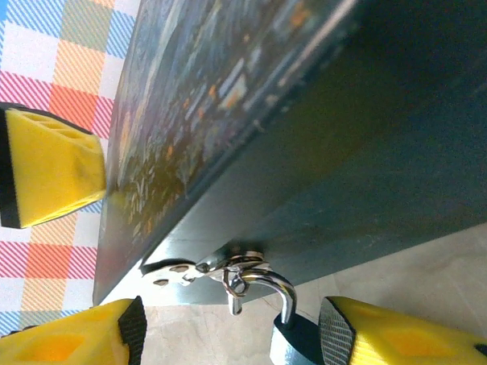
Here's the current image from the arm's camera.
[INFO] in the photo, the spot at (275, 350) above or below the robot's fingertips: Below.
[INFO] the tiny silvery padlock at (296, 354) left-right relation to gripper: Right.
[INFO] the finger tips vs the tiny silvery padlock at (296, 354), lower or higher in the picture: Higher.
